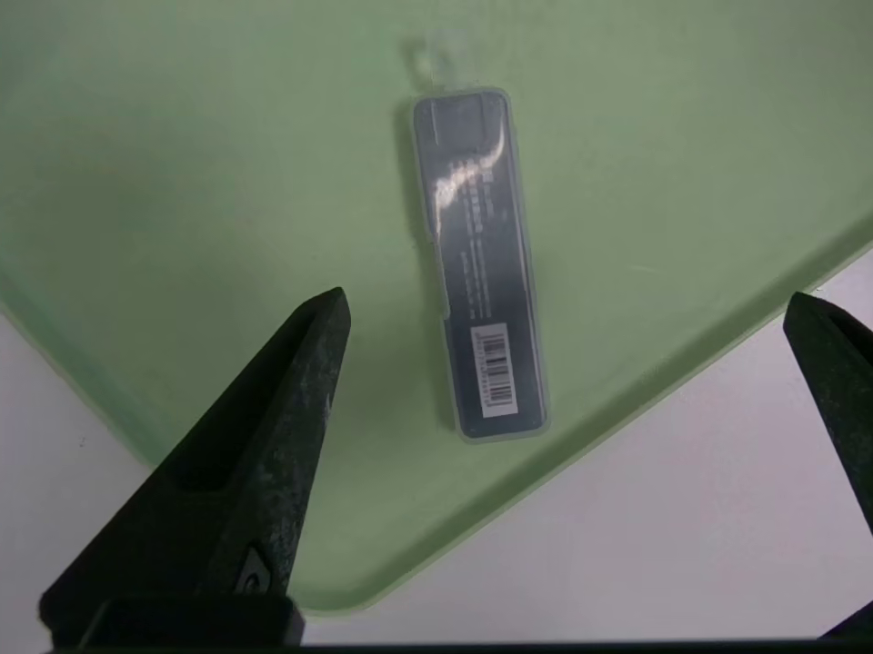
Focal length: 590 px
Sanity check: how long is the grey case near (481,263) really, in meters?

0.123m, roughly.

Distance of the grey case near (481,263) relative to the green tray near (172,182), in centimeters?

About 11.8cm.

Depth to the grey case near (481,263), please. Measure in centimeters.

I'd estimate 20.8cm.

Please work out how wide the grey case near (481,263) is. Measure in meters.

0.033m wide.

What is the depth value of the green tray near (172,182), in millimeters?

Estimated at 213mm.

